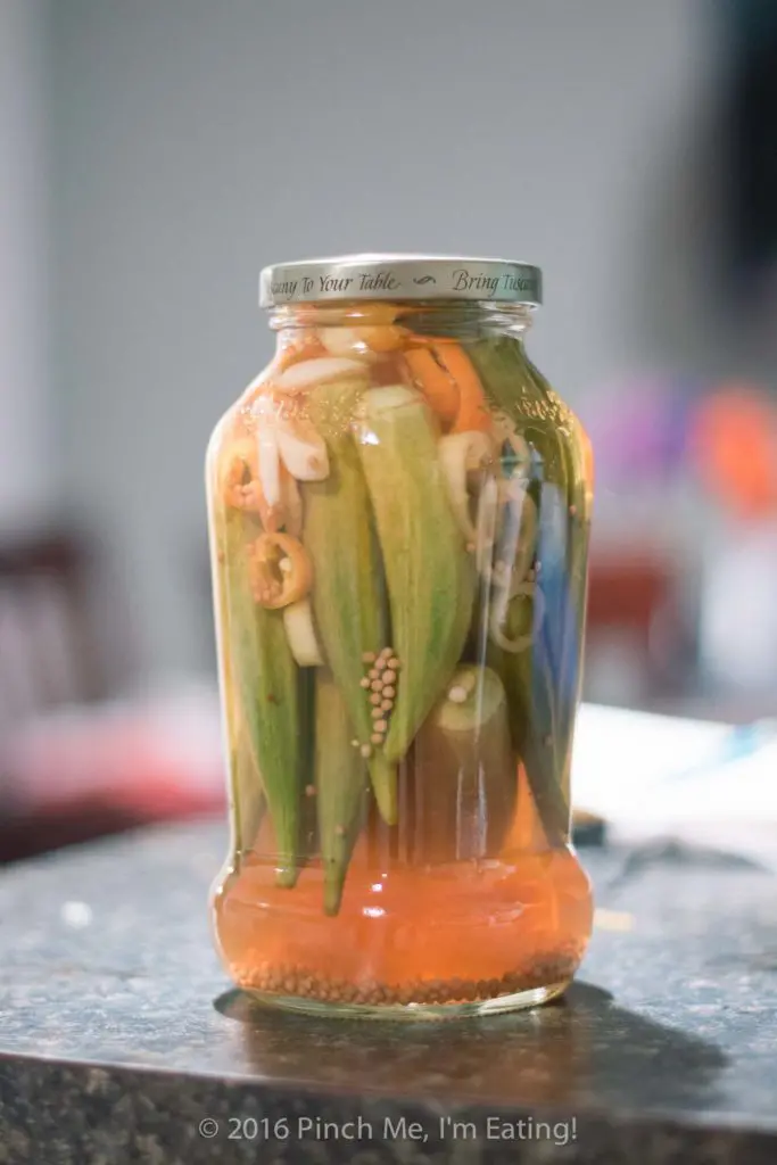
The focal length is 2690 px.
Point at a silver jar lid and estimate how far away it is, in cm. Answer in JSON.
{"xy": [401, 279], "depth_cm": 61.9}
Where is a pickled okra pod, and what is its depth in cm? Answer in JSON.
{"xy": [526, 610], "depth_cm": 63.4}
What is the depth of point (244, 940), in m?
0.64
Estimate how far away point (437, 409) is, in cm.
62.3
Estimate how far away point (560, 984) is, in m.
0.65
